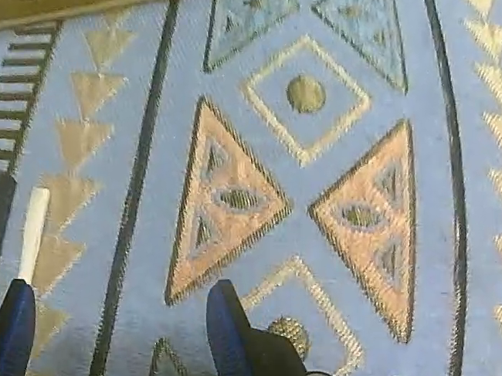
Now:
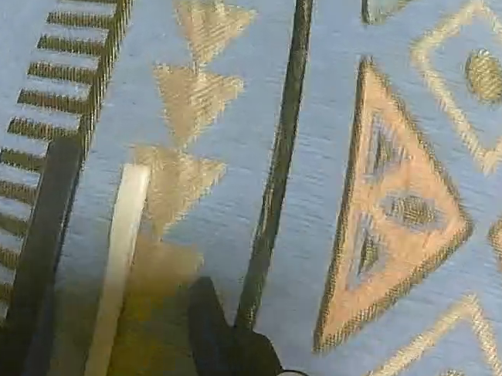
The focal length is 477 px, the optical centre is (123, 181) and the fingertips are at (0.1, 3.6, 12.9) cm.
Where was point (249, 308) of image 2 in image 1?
[117, 277]
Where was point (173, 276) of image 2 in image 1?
[65, 261]
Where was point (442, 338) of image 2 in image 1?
[272, 292]
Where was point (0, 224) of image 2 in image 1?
out of view
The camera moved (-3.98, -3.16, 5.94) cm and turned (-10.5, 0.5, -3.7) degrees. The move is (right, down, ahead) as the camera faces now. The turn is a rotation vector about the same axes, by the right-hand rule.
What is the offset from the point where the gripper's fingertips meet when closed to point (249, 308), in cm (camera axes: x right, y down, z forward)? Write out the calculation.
Same point in image 1: (117, 277)
Lens distortion: small
Without the rotation = (117, 277) rotated by (10.5, -0.5, 3.7) degrees = (110, 188)
Parallax in x = 110 - 249 = -139 px
Pixels from centre = 110 - 123 = -13 px
Depth = (focal length × move right - pixels from centre × move ahead) / parallax = (477 × (-3.98) - (-13) × 5.94) / (-139) = (-1898.46 - (-77.22)) / (-139) = -1821.24 / (-139) = 13.1 cm
Right of the camera ≈ 3.6 cm
Down from the camera ≈ 3.7 cm
From the fingertips = (right, down, depth) - fingertips = (3.6, 3.7, 13.1) - (0.1, 3.6, 12.9) = (3.5, 0.1, 0.2) cm
Between the fingers? maybe
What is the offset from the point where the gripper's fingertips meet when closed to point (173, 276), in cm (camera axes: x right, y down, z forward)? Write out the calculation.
Same point in image 1: (65, 261)
Lens distortion: small
Without the rotation = (65, 261) rotated by (10.5, -0.5, 3.7) degrees = (59, 169)
Parallax in x = 59 - 173 = -114 px
Pixels from centre = 59 - 123 = -64 px
Depth = (focal length × move right - pixels from centre × move ahead) / parallax = (477 × (-3.98) - (-64) × 5.94) / (-114) = (-1898.46 - (-380.16)) / (-114) = -1518.3 / (-114) = 13.3 cm
Right of the camera = (x - centre x) × depth / focal length = (173 - 123) × 13.3 / 477 = 1.4 cm
Down from the camera = (y - centre y) × depth / focal length = (276 - 181) × 13.3 / 477 = 2.6 cm
From the fingertips = (right, down, depth) - fingertips = (1.4, 2.6, 13.3) - (0.1, 3.6, 12.9) = (1.3, -1.0, 0.4) cm
Between the fingers? maybe
